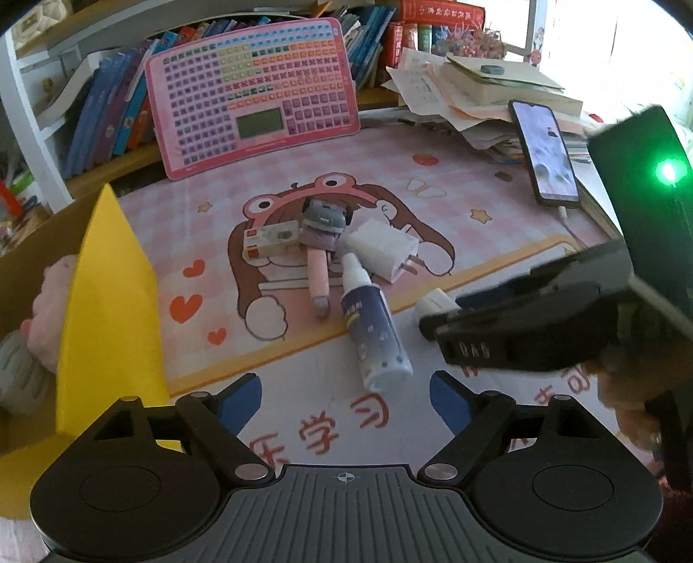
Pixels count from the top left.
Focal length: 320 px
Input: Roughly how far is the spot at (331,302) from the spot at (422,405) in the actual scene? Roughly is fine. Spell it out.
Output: Eleven centimetres.
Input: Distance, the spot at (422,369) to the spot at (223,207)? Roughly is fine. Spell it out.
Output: Twenty-nine centimetres.
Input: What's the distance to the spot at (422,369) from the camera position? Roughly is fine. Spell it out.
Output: Twenty-three centimetres.
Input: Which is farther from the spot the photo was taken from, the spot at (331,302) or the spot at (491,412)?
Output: The spot at (331,302).
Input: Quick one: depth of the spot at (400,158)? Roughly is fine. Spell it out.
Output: Forty-two centimetres.
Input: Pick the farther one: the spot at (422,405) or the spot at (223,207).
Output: The spot at (223,207).
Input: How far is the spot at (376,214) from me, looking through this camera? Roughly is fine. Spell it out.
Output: Thirty-four centimetres.
